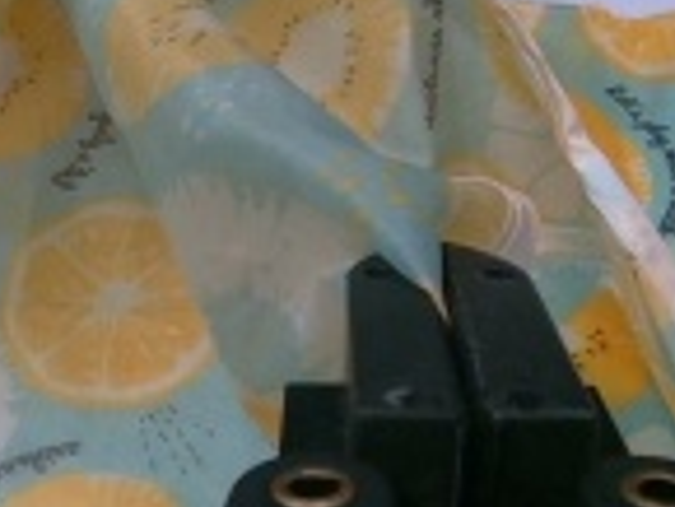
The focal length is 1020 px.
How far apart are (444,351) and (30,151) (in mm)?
118

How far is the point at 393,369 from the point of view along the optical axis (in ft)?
0.278

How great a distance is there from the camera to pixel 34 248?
197 millimetres

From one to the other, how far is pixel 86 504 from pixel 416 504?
0.453ft

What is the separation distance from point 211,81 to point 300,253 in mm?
26

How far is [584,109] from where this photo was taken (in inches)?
10.50

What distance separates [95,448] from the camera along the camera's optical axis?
0.206 metres

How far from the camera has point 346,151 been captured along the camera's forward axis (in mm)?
136

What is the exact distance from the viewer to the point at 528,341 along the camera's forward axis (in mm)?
88

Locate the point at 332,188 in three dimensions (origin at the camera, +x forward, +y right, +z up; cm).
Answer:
(12.8, -0.1, 0.8)

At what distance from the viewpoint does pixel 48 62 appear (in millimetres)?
172

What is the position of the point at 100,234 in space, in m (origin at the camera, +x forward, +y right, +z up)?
(0.198, -0.046, 0.004)

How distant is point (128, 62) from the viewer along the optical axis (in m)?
0.144

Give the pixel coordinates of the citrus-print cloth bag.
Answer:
(109,160)
